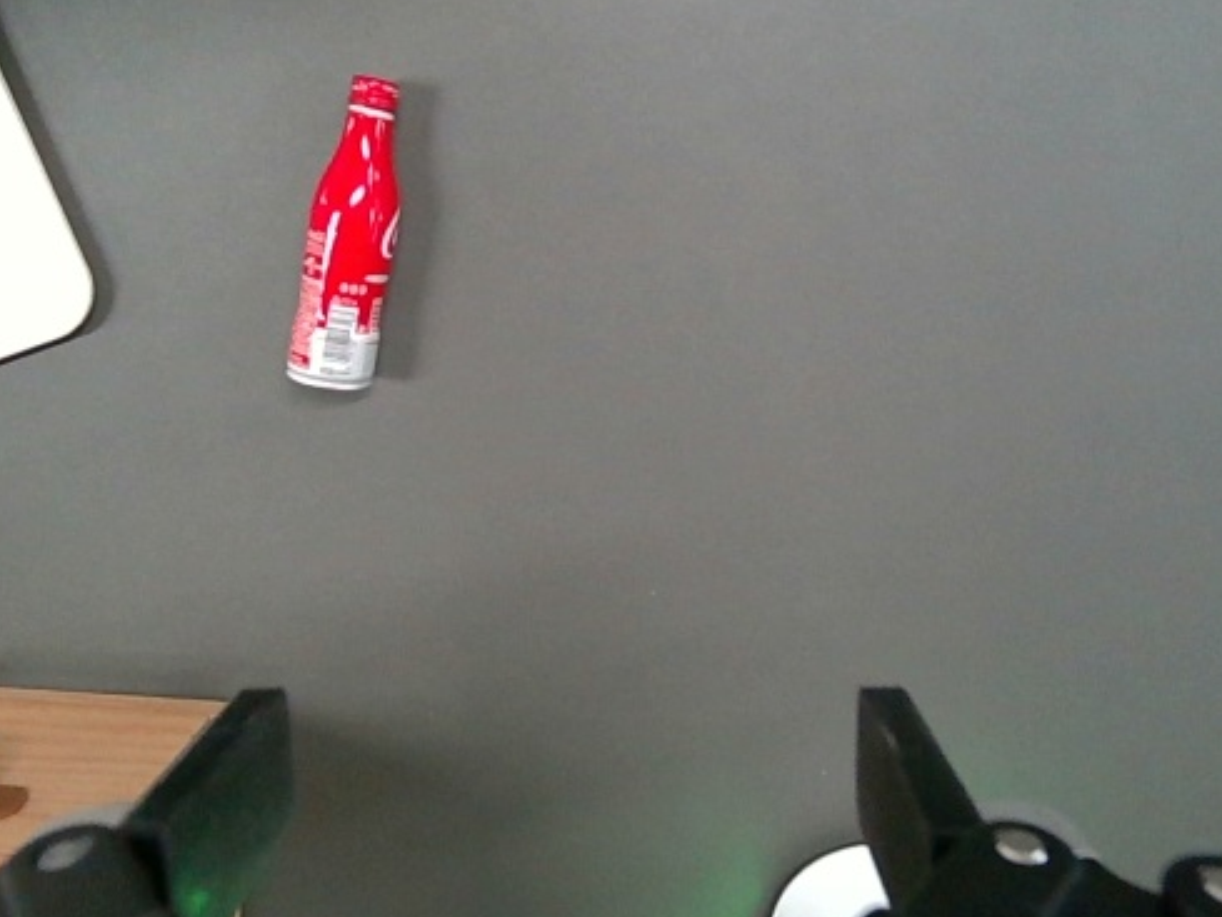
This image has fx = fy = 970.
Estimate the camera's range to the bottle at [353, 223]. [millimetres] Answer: 582 mm
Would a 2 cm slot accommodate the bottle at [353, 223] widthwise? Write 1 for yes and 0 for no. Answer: 0
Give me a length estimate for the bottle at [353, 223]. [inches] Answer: 7.6 in
